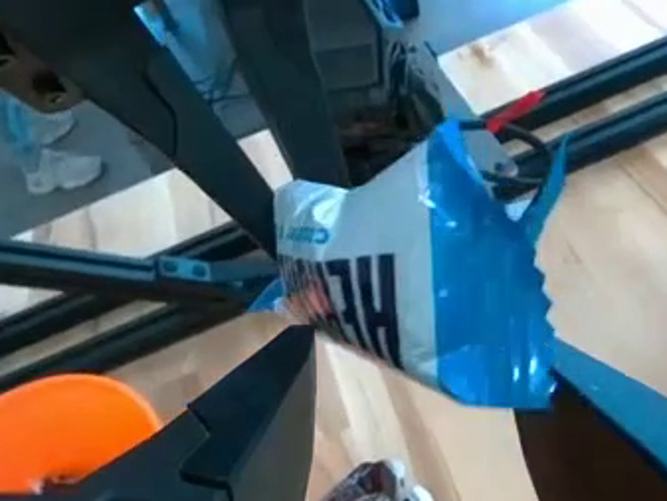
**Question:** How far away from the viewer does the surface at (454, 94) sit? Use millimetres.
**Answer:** 519 millimetres

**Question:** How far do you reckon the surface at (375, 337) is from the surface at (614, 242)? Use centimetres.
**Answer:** 37.0 centimetres

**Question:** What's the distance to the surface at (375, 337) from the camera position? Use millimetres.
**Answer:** 84 millimetres

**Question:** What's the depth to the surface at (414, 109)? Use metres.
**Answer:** 0.364 metres

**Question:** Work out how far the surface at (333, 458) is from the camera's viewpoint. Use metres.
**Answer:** 0.377 metres

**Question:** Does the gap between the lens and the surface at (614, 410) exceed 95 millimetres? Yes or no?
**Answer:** no

